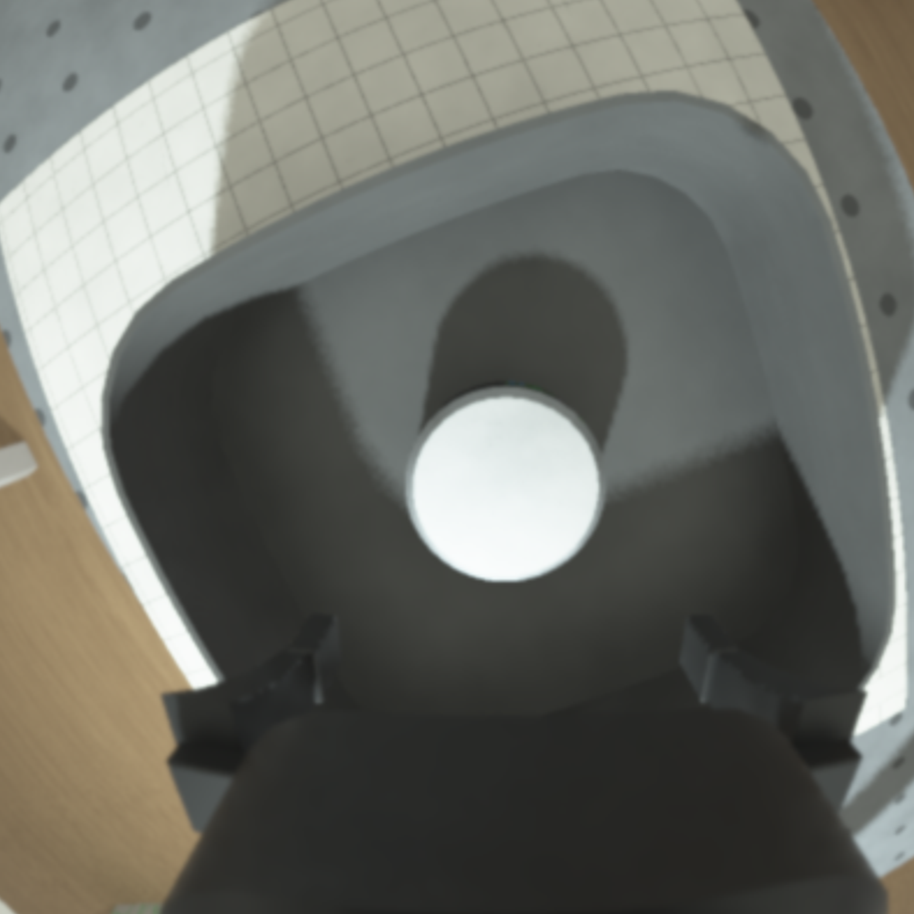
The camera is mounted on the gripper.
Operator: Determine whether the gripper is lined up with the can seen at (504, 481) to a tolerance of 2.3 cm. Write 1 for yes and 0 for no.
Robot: 1
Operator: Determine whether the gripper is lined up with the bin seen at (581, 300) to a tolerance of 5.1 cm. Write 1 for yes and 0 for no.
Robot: 0
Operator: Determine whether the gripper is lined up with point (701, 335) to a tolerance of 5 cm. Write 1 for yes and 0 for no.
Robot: 0
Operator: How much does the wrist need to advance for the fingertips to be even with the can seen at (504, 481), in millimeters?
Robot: Around 116 mm.
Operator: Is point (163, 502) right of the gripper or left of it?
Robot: Left.
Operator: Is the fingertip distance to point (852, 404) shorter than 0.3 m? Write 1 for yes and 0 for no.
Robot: 1
